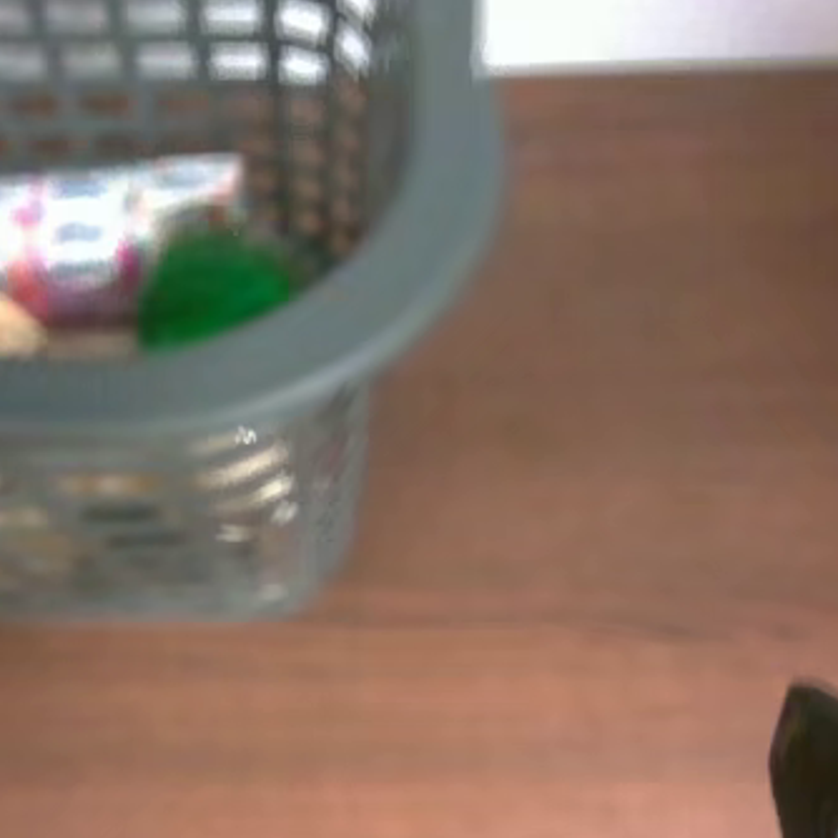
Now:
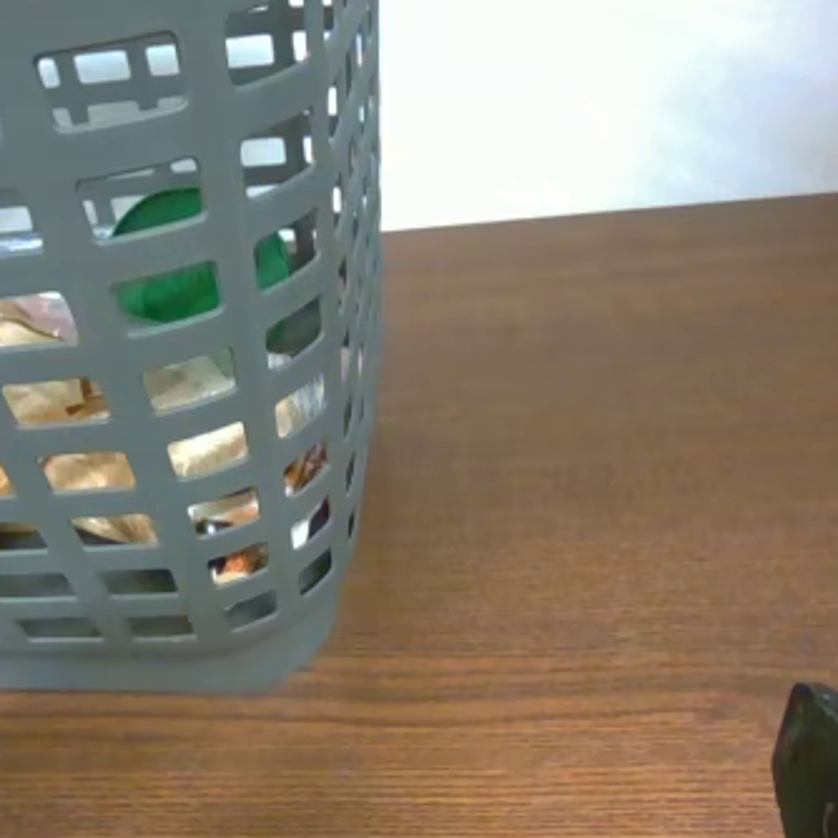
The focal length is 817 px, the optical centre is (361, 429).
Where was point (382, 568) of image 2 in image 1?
[362, 506]
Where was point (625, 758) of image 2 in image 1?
[533, 671]
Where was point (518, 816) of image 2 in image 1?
[461, 712]
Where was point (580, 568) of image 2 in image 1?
[513, 511]
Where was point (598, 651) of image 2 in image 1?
[521, 585]
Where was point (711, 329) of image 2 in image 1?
[641, 251]
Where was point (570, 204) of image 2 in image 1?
[529, 60]
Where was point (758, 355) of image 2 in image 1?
[676, 287]
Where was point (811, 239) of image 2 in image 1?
[746, 135]
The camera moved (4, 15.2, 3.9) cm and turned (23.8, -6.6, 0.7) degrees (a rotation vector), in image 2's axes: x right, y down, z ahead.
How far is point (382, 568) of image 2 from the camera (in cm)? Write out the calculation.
In image 1: (362, 506)
Lens distortion: small
Without the rotation = (362, 506) rotated by (-23.8, 6.6, -0.7) degrees = (468, 887)
Parallax in y = 887 - 568 = 319 px
Pixels from centre = 887 - 429 = 458 px
Depth = (focal length * move down - pixels from centre * move ahead) / parallax = (817 * 15.2 - 458 * 3.9) / 319 = (12418.4 - 1786.2) / 319 = 10632.2 / 319 = 33.3 cm
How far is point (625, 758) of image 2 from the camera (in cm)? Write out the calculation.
In image 1: (533, 671)
Lens distortion: small
Without the rotation = (533, 671) rotated by (-23.8, 6.6, -0.7) degrees = (702, 1139)
Parallax in y = 1139 - 758 = 381 px
Pixels from centre = 1139 - 429 = 710 px
Depth = (focal length * move down - pixels from centre * move ahead) / parallax = (817 * 15.2 - 710 * 3.9) / 381 = (12418.4 - 2769) / 381 = 9649.4 / 381 = 25.3 cm
